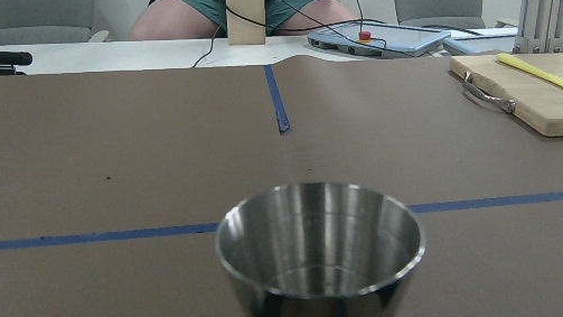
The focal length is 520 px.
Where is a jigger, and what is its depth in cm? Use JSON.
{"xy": [320, 258], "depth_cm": 14.1}
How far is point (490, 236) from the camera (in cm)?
32.4
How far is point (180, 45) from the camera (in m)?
1.316
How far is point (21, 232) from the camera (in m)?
0.332
